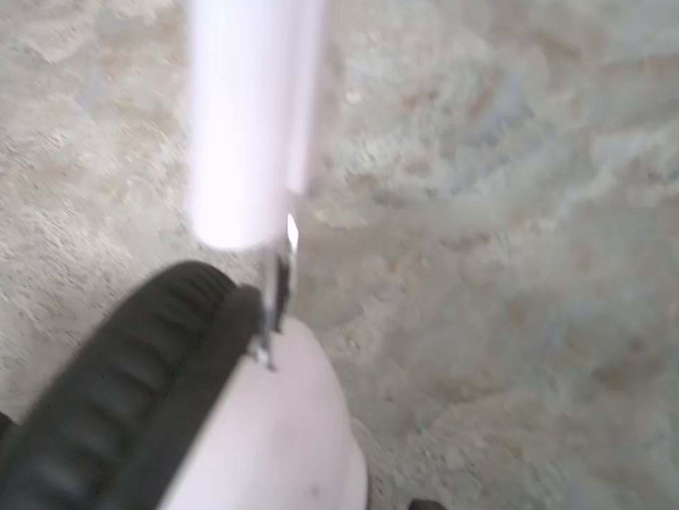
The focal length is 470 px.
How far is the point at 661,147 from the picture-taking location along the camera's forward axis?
0.602 ft

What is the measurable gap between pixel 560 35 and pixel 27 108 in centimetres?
21.2

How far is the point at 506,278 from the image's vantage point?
17.3 centimetres

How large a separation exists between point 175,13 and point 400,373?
16.6 cm

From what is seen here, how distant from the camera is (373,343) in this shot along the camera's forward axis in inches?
6.55

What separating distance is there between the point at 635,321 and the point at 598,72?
76 mm

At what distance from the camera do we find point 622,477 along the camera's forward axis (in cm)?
16.0

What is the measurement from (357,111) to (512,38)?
5.6 cm

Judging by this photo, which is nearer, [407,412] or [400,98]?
[407,412]

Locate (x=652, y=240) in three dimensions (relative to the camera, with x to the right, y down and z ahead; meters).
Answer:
(0.086, -0.004, 0.176)

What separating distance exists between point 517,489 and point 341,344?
0.196 ft

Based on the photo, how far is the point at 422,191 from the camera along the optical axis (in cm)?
18.0

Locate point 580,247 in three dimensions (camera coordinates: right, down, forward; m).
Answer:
(0.068, -0.002, 0.176)

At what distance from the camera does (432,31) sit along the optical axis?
0.20m

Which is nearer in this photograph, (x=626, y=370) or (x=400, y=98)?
(x=626, y=370)

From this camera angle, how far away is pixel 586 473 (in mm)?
160

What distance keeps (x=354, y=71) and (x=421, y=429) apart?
12.1cm

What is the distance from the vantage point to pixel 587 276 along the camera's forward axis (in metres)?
0.17

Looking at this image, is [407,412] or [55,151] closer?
[407,412]

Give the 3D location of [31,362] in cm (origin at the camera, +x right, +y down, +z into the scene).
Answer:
(-12.0, 4.0, 16.0)

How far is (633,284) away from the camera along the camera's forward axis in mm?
173
